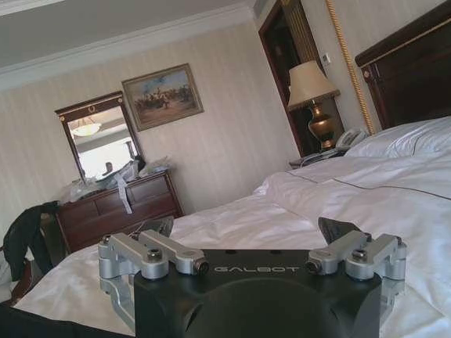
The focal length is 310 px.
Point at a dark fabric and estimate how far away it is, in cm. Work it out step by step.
Location: (23, 234)
Edges: (4, 237), (45, 242)
Size in the image = √((45 − 4)² + (242 − 237)²) = 41 px
Physical size ≈ 35.7 cm
Depth = focal length × physical size / size in the image = 310 × 35.7 / 41 = 269.9 cm
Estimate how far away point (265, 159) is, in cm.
378.5
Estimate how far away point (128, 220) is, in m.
3.040
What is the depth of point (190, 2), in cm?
333.2
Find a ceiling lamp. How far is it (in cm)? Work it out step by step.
Location: (86, 128)
Edges: (77, 123), (94, 133)
Size in the image = √((94 − 77)² + (133 − 123)²) = 20 px
Physical size ≈ 21.4 cm
Depth = focal length × physical size / size in the image = 310 × 21.4 / 20 = 331.7 cm
